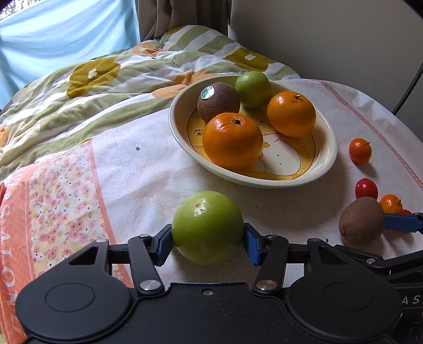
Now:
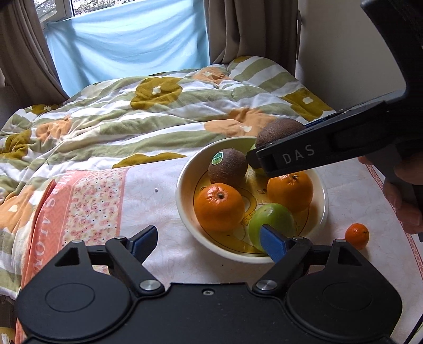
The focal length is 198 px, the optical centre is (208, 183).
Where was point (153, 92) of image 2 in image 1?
[89, 76]
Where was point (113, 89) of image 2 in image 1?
[46, 85]
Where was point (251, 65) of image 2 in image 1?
[186, 33]
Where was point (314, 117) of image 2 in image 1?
[261, 71]
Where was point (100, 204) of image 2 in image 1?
[68, 187]
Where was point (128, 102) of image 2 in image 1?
[64, 92]
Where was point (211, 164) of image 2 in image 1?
[200, 101]
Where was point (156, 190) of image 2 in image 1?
[137, 148]
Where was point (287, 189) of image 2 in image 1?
[294, 109]
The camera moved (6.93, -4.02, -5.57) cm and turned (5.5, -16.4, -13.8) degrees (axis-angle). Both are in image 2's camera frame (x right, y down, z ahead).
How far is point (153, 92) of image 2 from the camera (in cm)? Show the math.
In image 1: (89, 76)
Lens distortion: too large to triangulate
Depth by eye ~ 81.4 cm
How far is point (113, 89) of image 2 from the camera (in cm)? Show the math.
In image 1: (46, 85)
Lens distortion: too large to triangulate
Depth by eye ~ 89.5 cm
